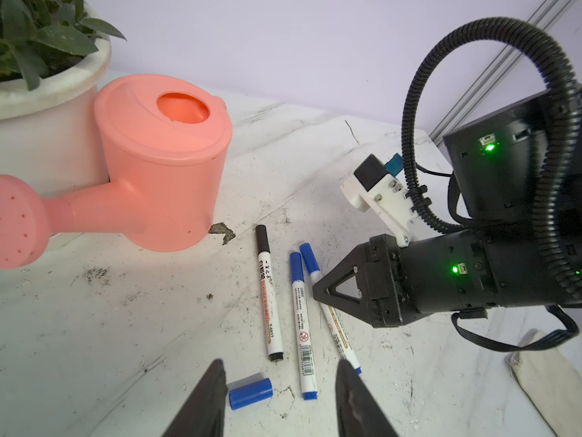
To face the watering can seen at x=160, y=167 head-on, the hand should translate three inches left and two inches up.
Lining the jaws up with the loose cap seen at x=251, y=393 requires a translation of one inch left and five inches down.
